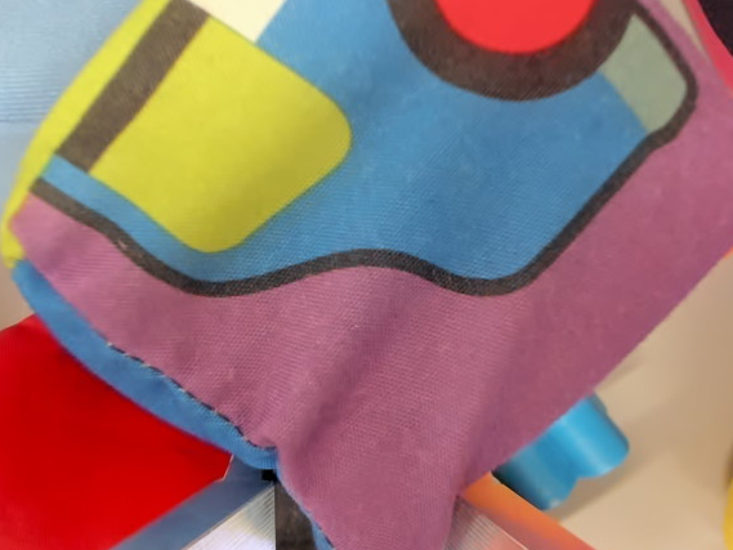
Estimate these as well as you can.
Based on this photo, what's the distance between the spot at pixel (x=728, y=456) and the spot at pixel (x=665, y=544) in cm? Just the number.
3.8

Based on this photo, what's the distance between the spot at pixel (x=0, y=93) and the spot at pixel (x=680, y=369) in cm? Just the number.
20.2

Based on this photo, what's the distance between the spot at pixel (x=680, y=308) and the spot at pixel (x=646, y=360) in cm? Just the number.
1.9

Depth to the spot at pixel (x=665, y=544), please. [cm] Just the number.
22.7

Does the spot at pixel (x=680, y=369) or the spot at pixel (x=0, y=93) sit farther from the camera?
spot at pixel (x=680, y=369)

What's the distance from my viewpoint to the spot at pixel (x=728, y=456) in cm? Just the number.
21.7

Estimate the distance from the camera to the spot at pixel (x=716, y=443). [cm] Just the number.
21.5

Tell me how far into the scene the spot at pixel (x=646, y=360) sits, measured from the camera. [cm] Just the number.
20.7

